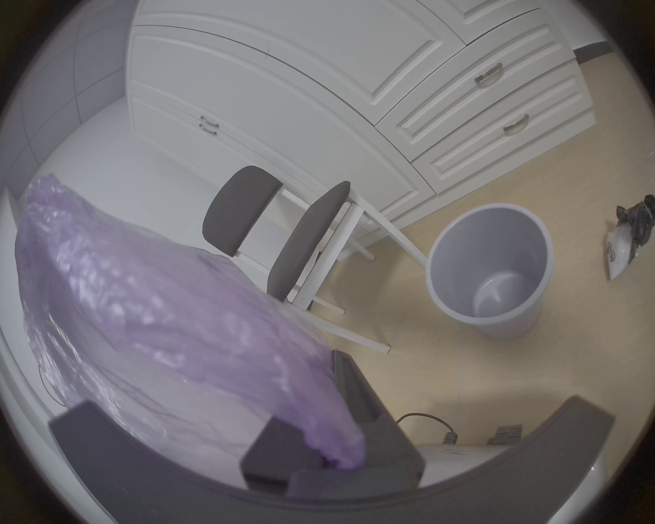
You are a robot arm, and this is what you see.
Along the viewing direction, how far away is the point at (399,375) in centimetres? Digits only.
47.4
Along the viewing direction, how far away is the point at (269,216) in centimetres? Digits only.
104.0
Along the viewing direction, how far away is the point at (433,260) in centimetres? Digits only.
33.0
